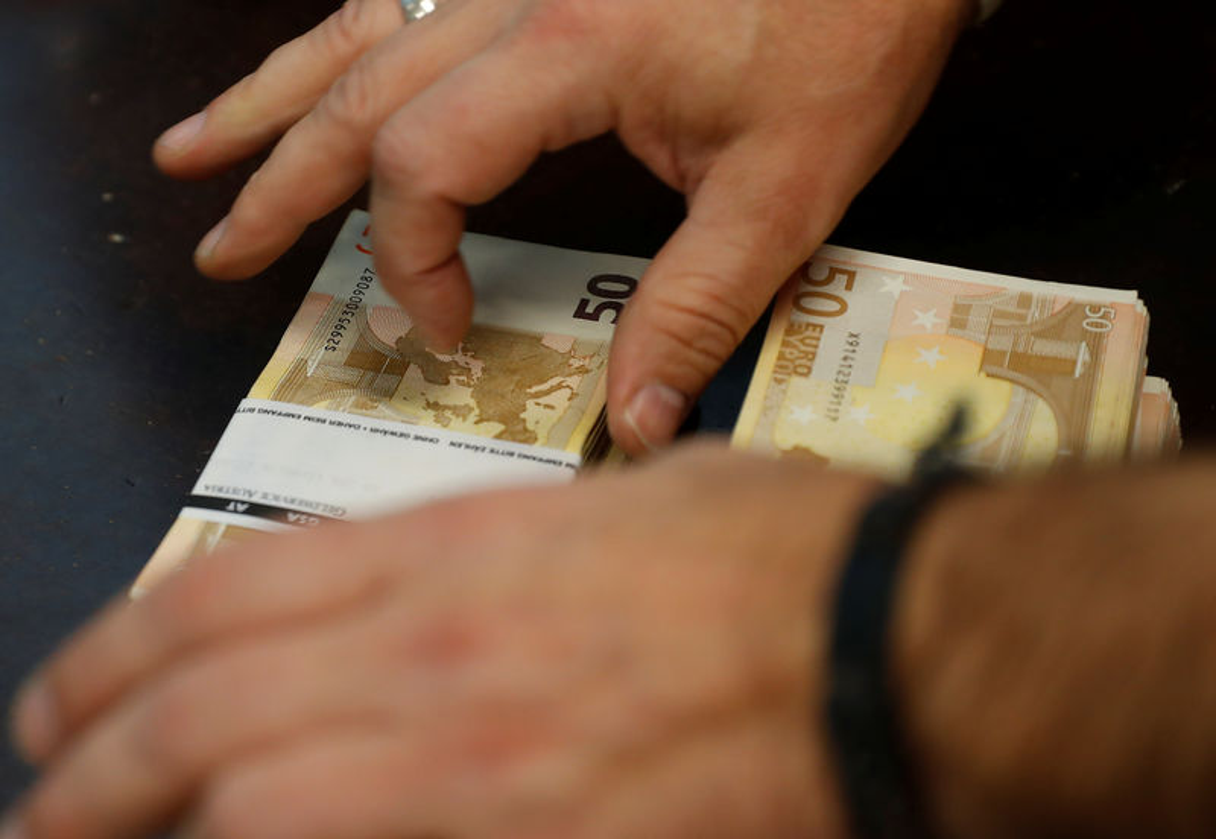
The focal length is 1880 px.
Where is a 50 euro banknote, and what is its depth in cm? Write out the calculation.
Pixel: (411, 395)
Opposite edges: (133, 592), (643, 268)
Size in the image = √((643 − 133)² + (592 − 268)²) = 604 px
True size ≈ 12.5 cm
Distance from the camera = focal length × true size / size in the image = 1880 × 12.5 / 604 = 38.9 cm
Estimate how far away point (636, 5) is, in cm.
38.0
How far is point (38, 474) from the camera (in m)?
0.386
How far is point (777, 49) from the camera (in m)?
0.382
